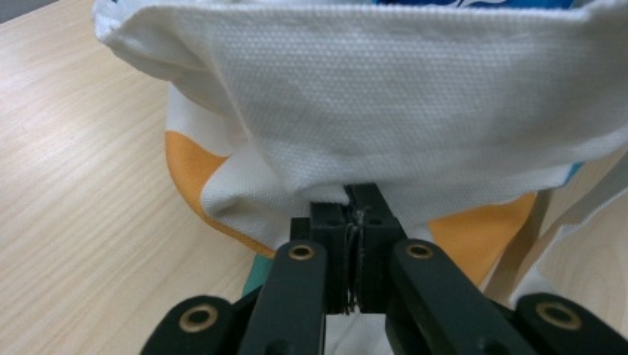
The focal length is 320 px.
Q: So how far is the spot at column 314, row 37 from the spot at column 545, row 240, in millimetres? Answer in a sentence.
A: The distance from the spot at column 314, row 37 to the spot at column 545, row 240 is 200mm.
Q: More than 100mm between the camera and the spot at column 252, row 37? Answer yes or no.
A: No
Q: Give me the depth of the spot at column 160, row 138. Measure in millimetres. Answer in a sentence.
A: The camera sees the spot at column 160, row 138 at a depth of 242mm.
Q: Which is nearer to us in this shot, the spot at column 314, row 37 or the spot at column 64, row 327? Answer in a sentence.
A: When the spot at column 314, row 37 and the spot at column 64, row 327 are compared by distance to the camera, the closer is the spot at column 314, row 37.
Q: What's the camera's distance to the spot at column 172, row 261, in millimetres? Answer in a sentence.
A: Seen from the camera, the spot at column 172, row 261 lies at a depth of 187mm.
